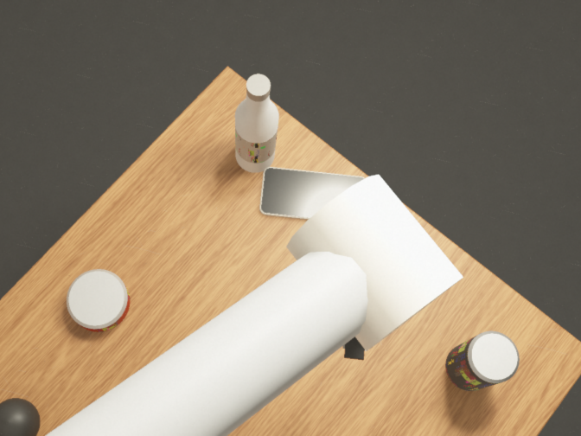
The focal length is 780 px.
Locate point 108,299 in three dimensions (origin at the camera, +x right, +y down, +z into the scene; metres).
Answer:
(-0.254, 0.114, 1.077)

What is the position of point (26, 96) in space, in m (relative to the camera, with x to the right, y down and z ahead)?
(-0.737, -0.339, 2.147)

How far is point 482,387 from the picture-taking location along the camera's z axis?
104.5 cm

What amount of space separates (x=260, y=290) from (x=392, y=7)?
187.1 cm

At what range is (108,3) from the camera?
2249 mm

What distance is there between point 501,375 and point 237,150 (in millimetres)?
477

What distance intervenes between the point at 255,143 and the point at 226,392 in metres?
0.585

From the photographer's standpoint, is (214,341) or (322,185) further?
(322,185)

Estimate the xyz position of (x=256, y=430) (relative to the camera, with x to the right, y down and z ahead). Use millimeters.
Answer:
(-47, 292, 1071)

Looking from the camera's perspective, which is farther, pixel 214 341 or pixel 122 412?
pixel 214 341

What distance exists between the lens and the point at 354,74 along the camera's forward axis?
7.307 feet

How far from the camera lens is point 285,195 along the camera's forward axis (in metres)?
1.167

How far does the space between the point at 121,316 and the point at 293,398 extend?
0.266 m

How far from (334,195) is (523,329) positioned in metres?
0.334

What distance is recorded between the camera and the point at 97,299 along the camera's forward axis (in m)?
1.076

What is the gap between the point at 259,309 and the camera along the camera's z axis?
1.852ft

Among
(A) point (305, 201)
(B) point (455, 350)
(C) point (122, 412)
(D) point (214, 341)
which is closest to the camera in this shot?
(C) point (122, 412)

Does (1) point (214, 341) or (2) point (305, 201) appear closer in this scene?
(1) point (214, 341)

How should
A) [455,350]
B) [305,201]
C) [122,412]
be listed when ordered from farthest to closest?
[305,201], [455,350], [122,412]

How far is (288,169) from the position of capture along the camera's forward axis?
1179mm

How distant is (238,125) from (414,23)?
1380mm

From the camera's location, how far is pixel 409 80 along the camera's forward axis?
7.322ft

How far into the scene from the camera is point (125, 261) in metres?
1.130
